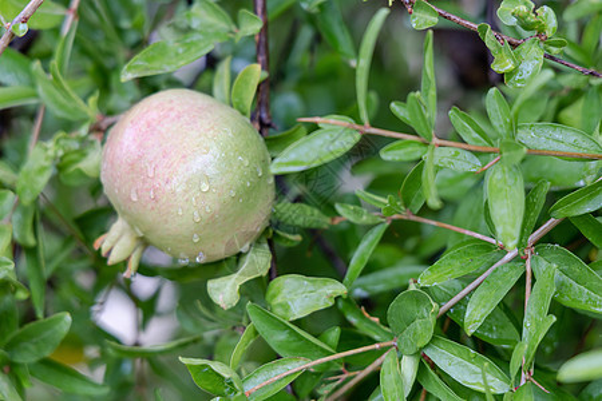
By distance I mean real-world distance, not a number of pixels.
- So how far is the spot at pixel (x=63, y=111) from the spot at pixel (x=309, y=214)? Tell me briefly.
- It comes to 130 mm.
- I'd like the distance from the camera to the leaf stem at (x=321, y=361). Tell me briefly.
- Approximately 394 mm.
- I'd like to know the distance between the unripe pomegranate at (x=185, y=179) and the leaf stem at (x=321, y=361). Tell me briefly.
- Roughly 92 mm.
